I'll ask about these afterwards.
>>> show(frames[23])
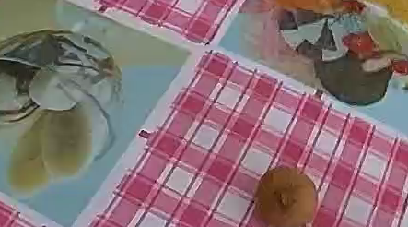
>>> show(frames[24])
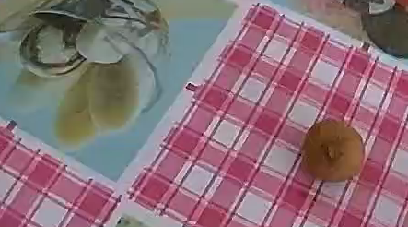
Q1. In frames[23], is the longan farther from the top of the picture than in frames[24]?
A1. yes

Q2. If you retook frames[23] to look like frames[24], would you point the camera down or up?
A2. down

